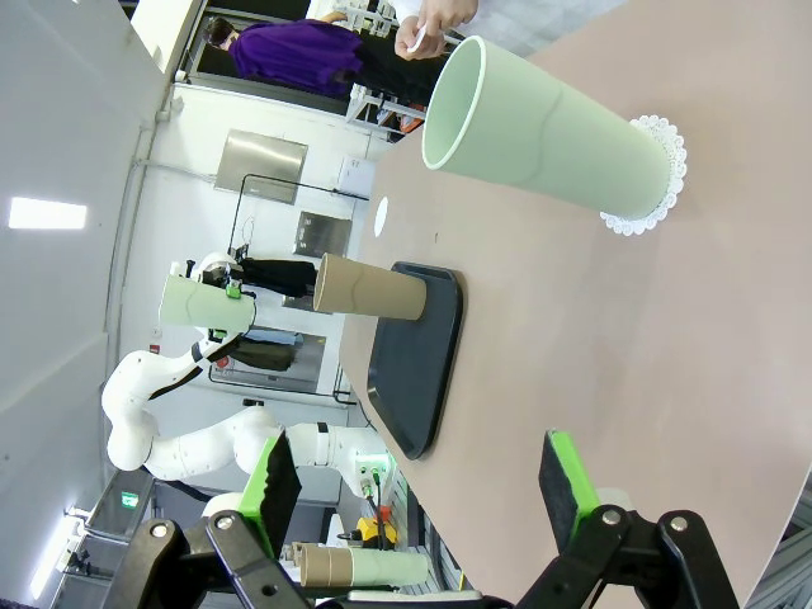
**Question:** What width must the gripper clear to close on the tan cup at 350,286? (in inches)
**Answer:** 2.8 in

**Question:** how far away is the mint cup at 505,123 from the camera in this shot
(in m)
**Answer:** 0.226 m

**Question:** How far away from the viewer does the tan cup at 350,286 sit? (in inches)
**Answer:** 25.2 in

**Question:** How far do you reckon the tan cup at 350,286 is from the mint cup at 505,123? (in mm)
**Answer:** 438 mm

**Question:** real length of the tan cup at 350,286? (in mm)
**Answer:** 164 mm

